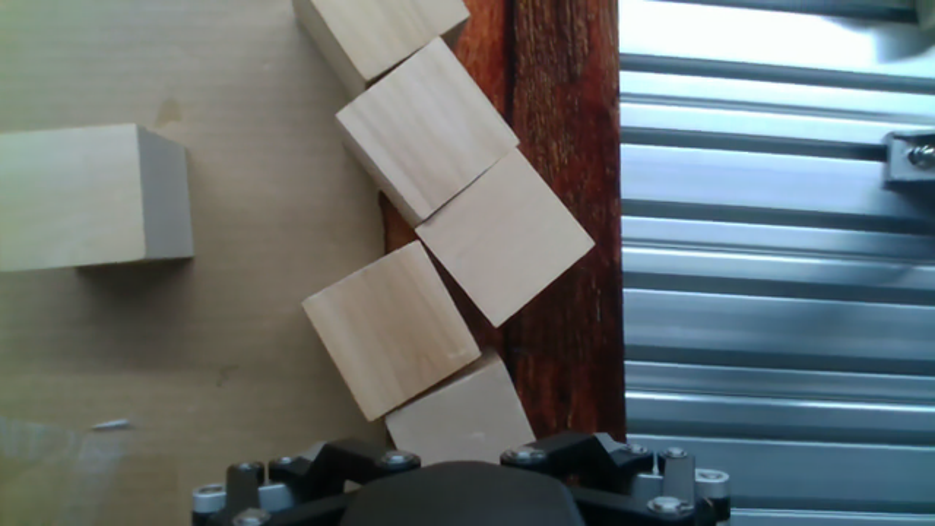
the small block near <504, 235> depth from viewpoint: 299 mm
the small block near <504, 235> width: 59 mm
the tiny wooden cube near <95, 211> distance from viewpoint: 280 mm
